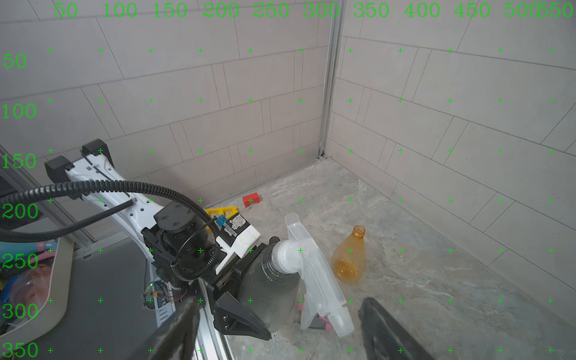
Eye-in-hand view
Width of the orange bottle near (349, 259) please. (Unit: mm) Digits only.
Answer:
90
